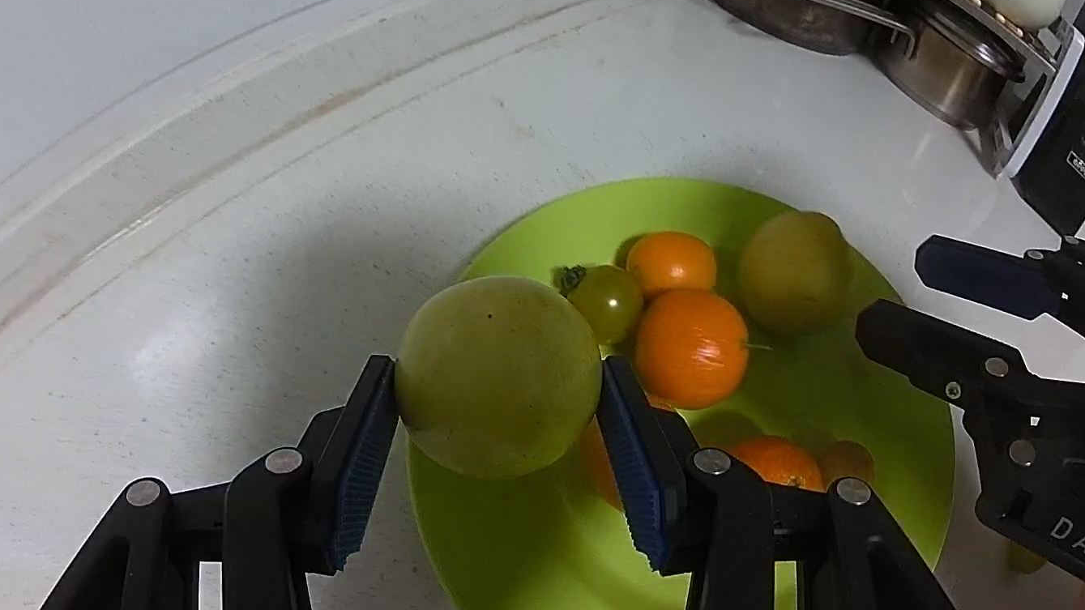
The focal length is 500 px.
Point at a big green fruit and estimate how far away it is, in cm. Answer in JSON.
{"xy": [500, 364], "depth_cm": 9.6}
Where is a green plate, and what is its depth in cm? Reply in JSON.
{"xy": [544, 573], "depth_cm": 12.1}
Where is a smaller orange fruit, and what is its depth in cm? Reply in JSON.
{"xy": [666, 262], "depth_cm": 17.4}
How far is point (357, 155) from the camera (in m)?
0.257
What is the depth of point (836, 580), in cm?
4.6
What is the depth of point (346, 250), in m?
0.216
